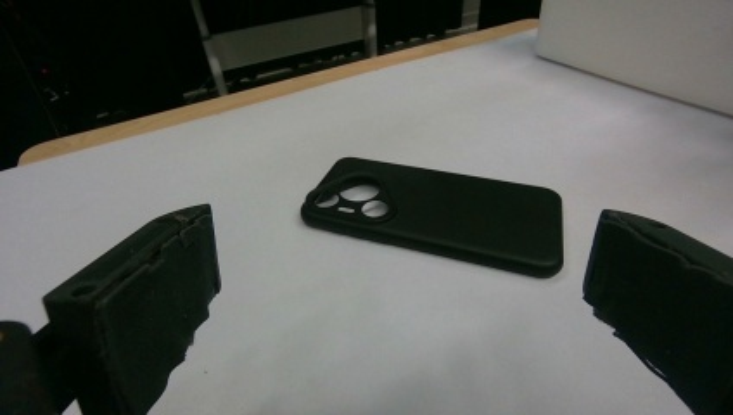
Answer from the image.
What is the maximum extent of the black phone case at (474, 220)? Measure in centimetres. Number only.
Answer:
15.8
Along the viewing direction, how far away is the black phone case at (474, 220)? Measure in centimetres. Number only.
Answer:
23.5
